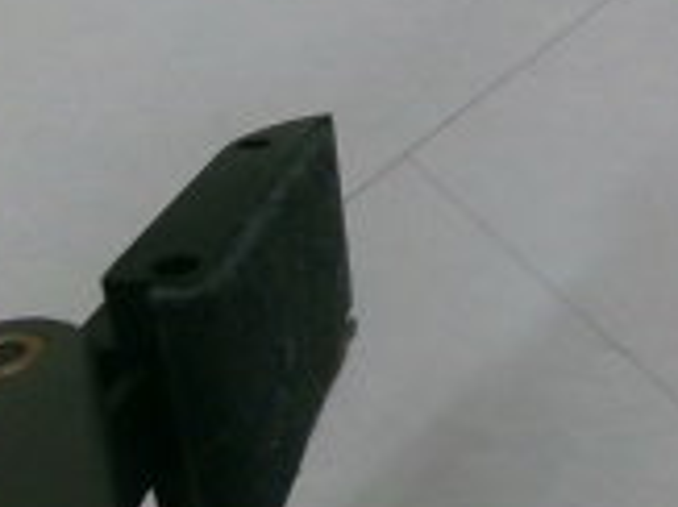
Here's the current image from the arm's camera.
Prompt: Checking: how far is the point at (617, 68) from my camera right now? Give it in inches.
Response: The camera is 6.5 in from the point at (617, 68).

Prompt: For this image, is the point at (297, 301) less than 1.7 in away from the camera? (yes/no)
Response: No.

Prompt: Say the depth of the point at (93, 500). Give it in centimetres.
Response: 6.5 cm or so.

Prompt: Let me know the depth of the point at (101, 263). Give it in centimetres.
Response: Estimated at 16.1 cm.

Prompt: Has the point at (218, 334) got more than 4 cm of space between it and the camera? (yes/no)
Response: Yes.

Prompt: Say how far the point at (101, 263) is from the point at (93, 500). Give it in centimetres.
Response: About 10.0 cm, straight-line.

